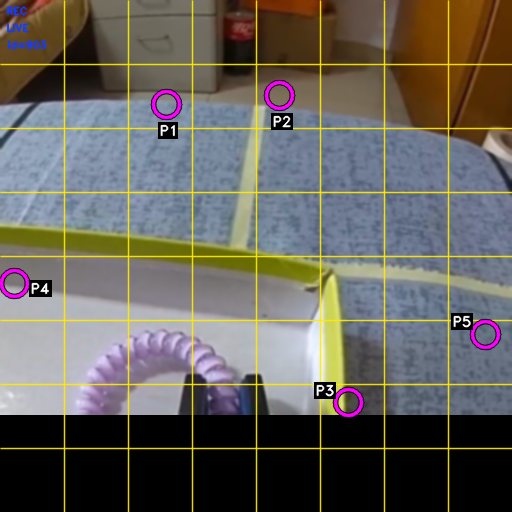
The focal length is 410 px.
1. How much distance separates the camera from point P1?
24.7 cm
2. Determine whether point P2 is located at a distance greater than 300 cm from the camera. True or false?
false
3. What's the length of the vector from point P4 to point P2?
124.1 cm
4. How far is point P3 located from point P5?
7.0 cm
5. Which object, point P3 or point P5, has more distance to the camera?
point P5
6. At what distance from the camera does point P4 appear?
14.3 cm
